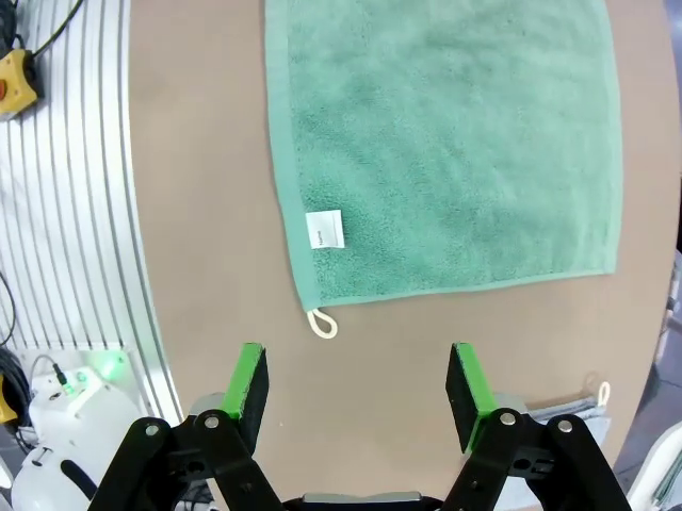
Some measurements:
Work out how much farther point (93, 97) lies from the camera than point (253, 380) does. How much farther point (93, 97) is than point (253, 380) from the camera: 27.4 cm.
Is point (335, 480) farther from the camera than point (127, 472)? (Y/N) Y
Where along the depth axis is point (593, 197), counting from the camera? The camera is separated from point (593, 197) by 33.1 cm.
